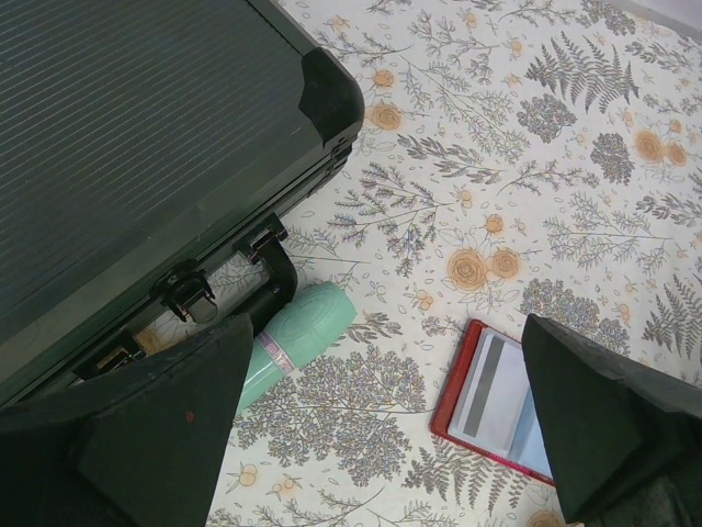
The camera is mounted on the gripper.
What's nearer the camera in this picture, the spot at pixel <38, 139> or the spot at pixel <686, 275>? spot at pixel <38, 139>
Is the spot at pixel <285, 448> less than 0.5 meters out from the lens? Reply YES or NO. YES.
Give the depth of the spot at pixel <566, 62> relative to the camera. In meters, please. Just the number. 0.508
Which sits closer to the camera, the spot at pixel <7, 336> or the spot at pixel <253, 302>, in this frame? spot at pixel <7, 336>
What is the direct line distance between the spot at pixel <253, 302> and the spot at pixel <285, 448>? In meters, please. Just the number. 0.112
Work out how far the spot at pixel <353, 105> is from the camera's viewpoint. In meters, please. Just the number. 0.306
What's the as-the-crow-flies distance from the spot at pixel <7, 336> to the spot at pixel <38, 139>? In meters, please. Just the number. 0.102
